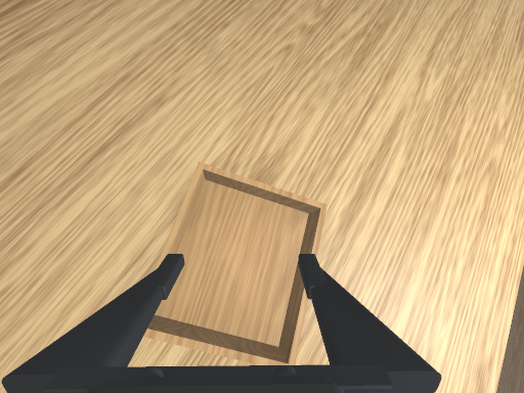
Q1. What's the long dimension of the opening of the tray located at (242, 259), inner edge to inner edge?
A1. 10.5 centimetres.

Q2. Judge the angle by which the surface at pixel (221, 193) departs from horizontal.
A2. 0 deg.

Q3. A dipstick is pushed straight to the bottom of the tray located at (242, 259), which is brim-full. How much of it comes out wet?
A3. 2.5 centimetres.

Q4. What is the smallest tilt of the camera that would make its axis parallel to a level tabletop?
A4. 73 deg.

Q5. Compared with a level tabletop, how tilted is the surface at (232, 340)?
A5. 89 deg.

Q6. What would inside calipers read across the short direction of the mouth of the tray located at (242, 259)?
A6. 9.3 centimetres.

